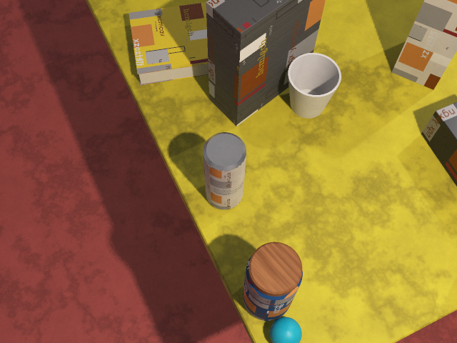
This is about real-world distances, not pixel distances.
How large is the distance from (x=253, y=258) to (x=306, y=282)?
162 millimetres

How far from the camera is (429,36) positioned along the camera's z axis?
80.8cm

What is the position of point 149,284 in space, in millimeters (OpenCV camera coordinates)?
(-206, 296, 1501)

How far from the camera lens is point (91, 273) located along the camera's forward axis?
1.513 m

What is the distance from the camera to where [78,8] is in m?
1.894

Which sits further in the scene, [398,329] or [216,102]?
[216,102]

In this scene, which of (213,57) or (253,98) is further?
(253,98)

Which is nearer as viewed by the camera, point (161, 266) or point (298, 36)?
point (298, 36)

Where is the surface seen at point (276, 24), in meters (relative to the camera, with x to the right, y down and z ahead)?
(0.060, -0.183, 0.714)

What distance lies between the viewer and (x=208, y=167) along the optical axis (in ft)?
2.299

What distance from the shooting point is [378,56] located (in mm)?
922

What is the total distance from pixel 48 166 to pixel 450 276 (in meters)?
1.205

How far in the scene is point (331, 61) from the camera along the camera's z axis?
82.4 cm

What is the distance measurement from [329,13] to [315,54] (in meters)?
0.167

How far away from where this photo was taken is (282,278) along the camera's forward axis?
0.620 m

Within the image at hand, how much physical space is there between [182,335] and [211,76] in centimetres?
83.8

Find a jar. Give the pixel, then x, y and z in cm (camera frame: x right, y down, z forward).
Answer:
[271, 281], at (4.7, 11.8, 61.9)

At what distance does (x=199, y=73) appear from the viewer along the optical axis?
89.9 cm

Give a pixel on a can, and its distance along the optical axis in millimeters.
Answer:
(224, 170), 688 millimeters
